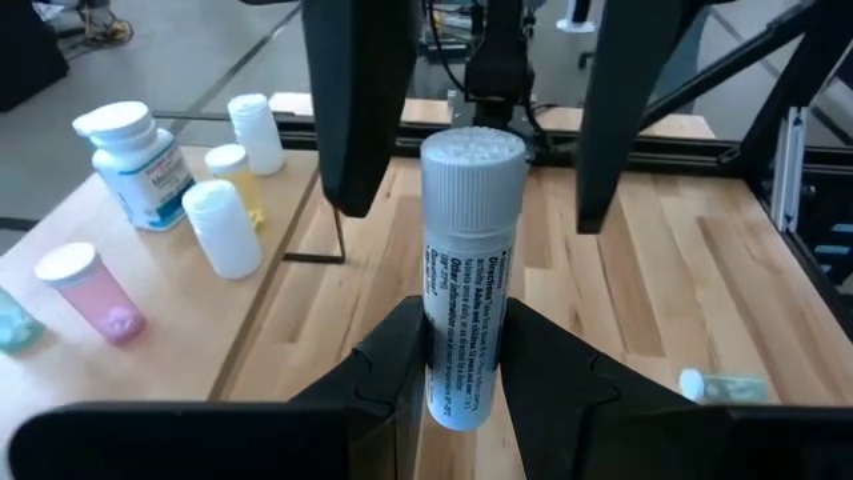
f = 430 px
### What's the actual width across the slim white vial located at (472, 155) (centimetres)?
Roughly 1.8 cm

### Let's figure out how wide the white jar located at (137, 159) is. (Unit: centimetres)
Roughly 5.3 cm

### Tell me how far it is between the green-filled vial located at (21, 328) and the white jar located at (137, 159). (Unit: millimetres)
Roughly 122 mm

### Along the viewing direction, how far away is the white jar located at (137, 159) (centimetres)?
Roughly 29.2 cm

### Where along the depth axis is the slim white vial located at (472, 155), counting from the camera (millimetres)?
Roughly 77 mm

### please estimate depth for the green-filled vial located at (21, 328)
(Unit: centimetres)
Roughly 25.2 cm

